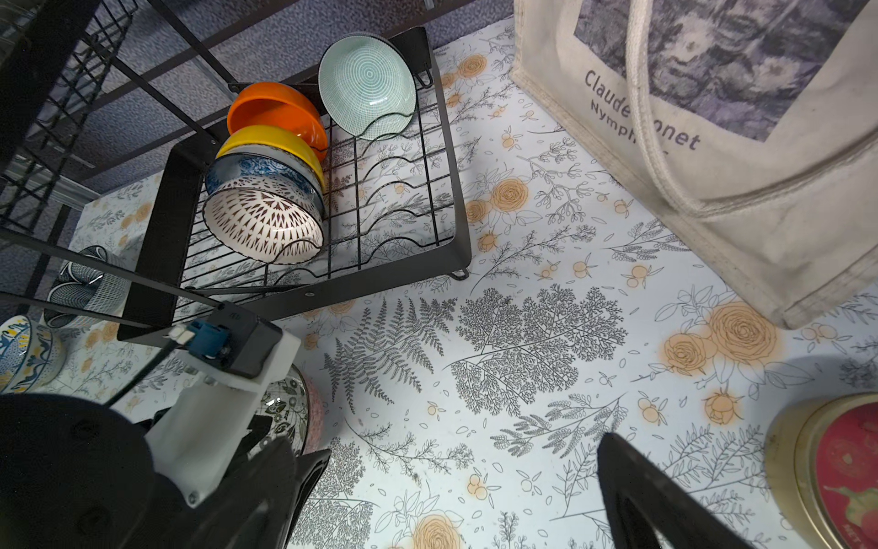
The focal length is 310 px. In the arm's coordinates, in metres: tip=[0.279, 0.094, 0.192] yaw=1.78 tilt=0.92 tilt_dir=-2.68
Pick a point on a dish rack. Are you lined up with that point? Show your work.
Dish rack: pixel (394, 218)
Where the gripper would land, going straight down: (514, 432)
Gap right in the image: about -0.121 m
Gap up in the image: about 0.214 m
Image right, in the arm's axes = (cos(yaw), sin(yaw)) = (cos(1.78), sin(1.78)) = (-0.208, 0.978)
Image up, in the arm's axes = (-sin(yaw), cos(yaw)) = (-0.978, -0.208)
Move = gap right * image right + gap up * image up = -0.121 * (-0.208, 0.978) + 0.214 * (-0.978, -0.208) = (-0.184, -0.163) m
Target = tip + move = (0.279, 0.094) + (-0.184, -0.163) = (0.095, -0.069) m
Length of the move = sqrt((-0.184)^2 + (-0.163)^2) = 0.246 m
Lined up (within 0.02 m)? 0.246 >= 0.02, so no
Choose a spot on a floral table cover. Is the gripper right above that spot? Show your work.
Floral table cover: pixel (477, 380)
Where the gripper would land, going straight down: (514, 432)
Gap right in the image: about -0.031 m
Gap up in the image: about 0.039 m
Image right, in the arm's axes = (cos(yaw), sin(yaw)) = (cos(1.78), sin(1.78)) = (-0.208, 0.978)
Image up, in the arm's axes = (-sin(yaw), cos(yaw)) = (-0.978, -0.208)
Move = gap right * image right + gap up * image up = -0.031 * (-0.208, 0.978) + 0.039 * (-0.978, -0.208) = (-0.032, -0.038) m
Target = tip + move = (0.279, 0.094) + (-0.032, -0.038) = (0.247, 0.056) m
Length of the move = sqrt((-0.032)^2 + (-0.038)^2) = 0.050 m
Lined up (within 0.02 m)? 0.050 >= 0.02, so no
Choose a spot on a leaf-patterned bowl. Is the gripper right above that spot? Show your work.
Leaf-patterned bowl: pixel (260, 214)
Where the gripper would land, going straight down: (514, 432)
Gap right in the image: about -0.271 m
Gap up in the image: about 0.216 m
Image right, in the arm's axes = (cos(yaw), sin(yaw)) = (cos(1.78), sin(1.78)) = (-0.208, 0.978)
Image up, in the arm's axes = (-sin(yaw), cos(yaw)) = (-0.978, -0.208)
Move = gap right * image right + gap up * image up = -0.271 * (-0.208, 0.978) + 0.216 * (-0.978, -0.208) = (-0.155, -0.310) m
Target = tip + move = (0.279, 0.094) + (-0.155, -0.310) = (0.124, -0.216) m
Length of the move = sqrt((-0.155)^2 + (-0.310)^2) = 0.347 m
Lined up (within 0.02 m)? 0.347 >= 0.02, so no
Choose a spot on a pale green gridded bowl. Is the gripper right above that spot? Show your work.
Pale green gridded bowl: pixel (364, 78)
Where the gripper would land, going straight down: (514, 432)
Gap right in the image: about -0.141 m
Gap up in the image: about 0.364 m
Image right, in the arm's axes = (cos(yaw), sin(yaw)) = (cos(1.78), sin(1.78)) = (-0.208, 0.978)
Image up, in the arm's axes = (-sin(yaw), cos(yaw)) = (-0.978, -0.208)
Move = gap right * image right + gap up * image up = -0.141 * (-0.208, 0.978) + 0.364 * (-0.978, -0.208) = (-0.327, -0.214) m
Target = tip + move = (0.279, 0.094) + (-0.327, -0.214) = (-0.048, -0.120) m
Length of the move = sqrt((-0.327)^2 + (-0.214)^2) = 0.391 m
Lined up (within 0.02 m)? 0.391 >= 0.02, so no
